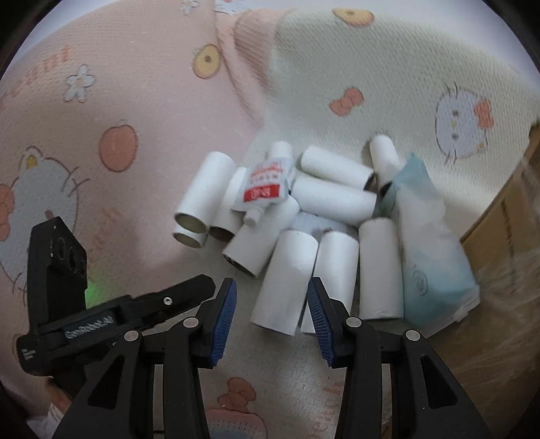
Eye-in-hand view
**Where along the depth axis is the cartoon-print blanket seen at (x=371, y=68), counting from the camera? (in centimeters)**
That's 19.7 cm.

**the depth at the pale blue tissue pack seen at (x=429, y=243)? (in centimeters)**
I'd say 13.7 cm.

**quick q: point (x=269, y=401) farther from cam than point (x=402, y=94)?**
Nope

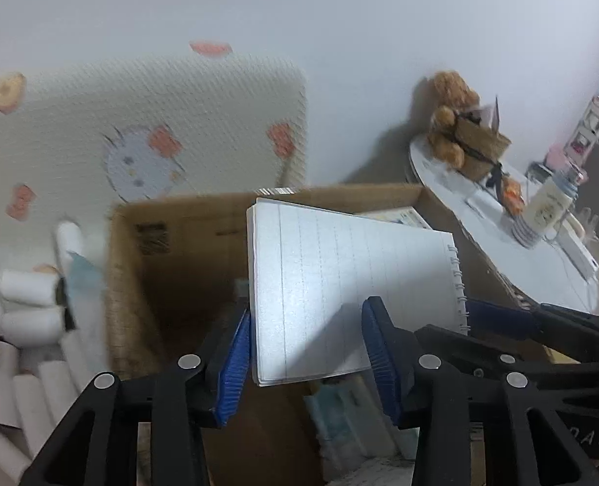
**Where along the depth axis is the white lined spiral notebook seen at (x=346, y=284), counting from the camera? (in centimeters)**
That's 12.9 cm.

**the depth at the round white table seen at (x=538, y=269)? (in centimeters)**
I'd say 49.2 cm.

**quick q: the open cardboard box seen at (x=175, y=216) farther from cam than point (x=319, y=139)?**
Nope

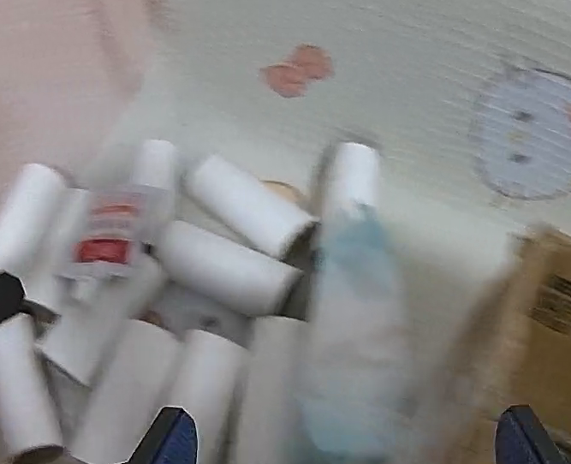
**Where along the depth axis is point (x=553, y=210), counting from the camera? (in centimeters)**
That's 40.3 cm.

**the depth at point (x=514, y=176)? (in centimeters)**
I'd say 40.1 cm.

**quick q: point (x=370, y=398) farther from cam than point (x=2, y=20)?**
Nope

